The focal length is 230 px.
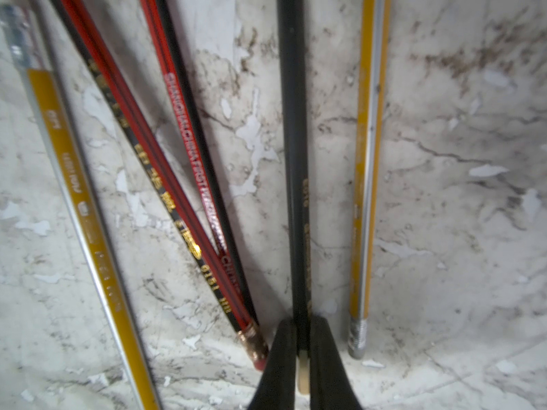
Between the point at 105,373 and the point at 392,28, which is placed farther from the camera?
the point at 105,373

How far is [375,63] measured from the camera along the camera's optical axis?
6.2cm

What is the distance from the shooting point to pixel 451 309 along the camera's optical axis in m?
0.086

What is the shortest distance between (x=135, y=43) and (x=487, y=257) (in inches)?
5.38

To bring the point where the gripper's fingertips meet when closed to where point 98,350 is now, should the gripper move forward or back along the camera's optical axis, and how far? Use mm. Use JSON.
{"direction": "forward", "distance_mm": 19}

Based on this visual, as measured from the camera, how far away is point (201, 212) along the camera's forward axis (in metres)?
0.087

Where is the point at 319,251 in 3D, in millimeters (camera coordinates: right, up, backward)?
(18, -16, -86)

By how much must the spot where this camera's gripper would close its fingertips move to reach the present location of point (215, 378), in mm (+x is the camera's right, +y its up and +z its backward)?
(-37, -26, -17)

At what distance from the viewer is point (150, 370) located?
0.114 m

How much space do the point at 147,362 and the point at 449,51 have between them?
0.532ft

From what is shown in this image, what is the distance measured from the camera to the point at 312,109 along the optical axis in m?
0.071

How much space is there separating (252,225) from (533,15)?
0.102 m

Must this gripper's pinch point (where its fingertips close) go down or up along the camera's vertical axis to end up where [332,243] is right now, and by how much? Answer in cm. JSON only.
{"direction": "up", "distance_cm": 3.7}

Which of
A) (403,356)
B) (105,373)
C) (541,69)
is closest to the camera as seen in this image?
(541,69)

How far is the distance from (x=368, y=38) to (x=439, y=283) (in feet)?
0.278

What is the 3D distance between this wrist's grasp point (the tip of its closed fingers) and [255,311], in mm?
20

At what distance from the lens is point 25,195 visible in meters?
0.093

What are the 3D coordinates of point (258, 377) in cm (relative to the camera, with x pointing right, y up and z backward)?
(-0.7, -7.5, -10.8)

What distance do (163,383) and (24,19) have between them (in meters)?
0.136

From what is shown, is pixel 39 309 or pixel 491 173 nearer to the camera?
pixel 491 173

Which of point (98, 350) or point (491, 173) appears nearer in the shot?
point (491, 173)

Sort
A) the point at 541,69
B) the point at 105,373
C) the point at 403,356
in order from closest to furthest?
the point at 541,69 < the point at 403,356 < the point at 105,373

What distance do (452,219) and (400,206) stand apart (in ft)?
0.064

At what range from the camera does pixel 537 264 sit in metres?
0.077

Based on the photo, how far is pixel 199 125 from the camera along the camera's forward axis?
0.240 ft

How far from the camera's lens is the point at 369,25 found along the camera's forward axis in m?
0.061

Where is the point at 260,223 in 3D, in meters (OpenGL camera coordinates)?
(-0.004, -0.006, -0.085)
